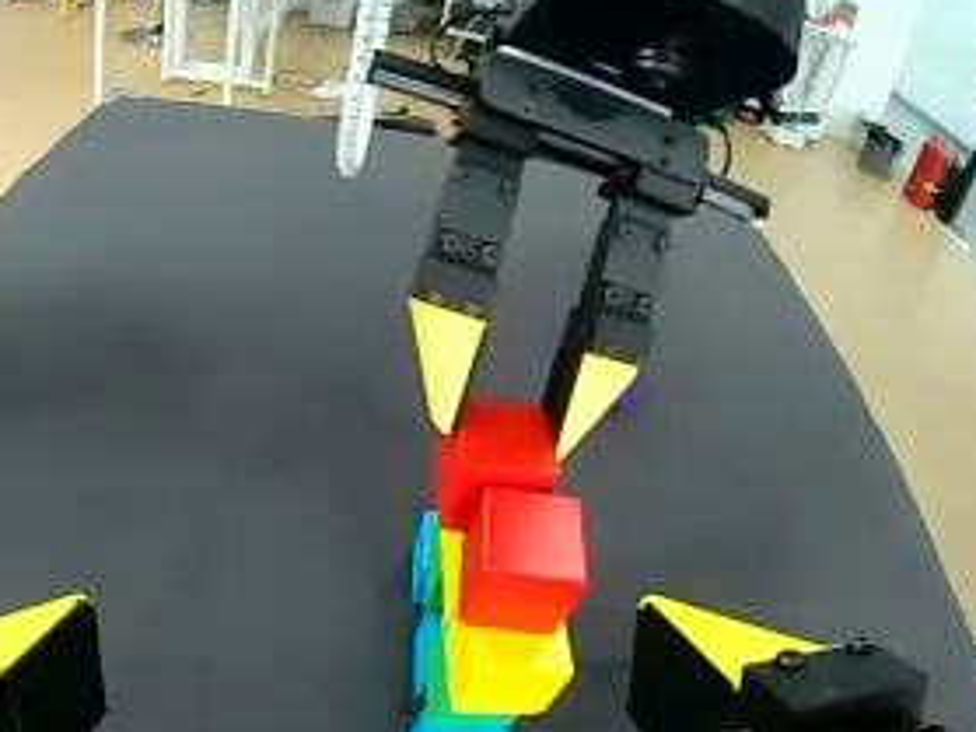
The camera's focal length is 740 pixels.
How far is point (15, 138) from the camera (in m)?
2.181
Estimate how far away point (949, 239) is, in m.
3.078
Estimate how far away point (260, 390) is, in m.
0.391
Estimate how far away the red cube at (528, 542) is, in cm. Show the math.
Physical size: about 3.9 cm
Opposite edges: (518, 628), (534, 492)
Size in the image = sqrt((534 - 518)^2 + (628 - 492)^2) = 137 px
Distance = focal length * physical size / size in the image = 740 * 3.9 / 137 = 21.1 cm
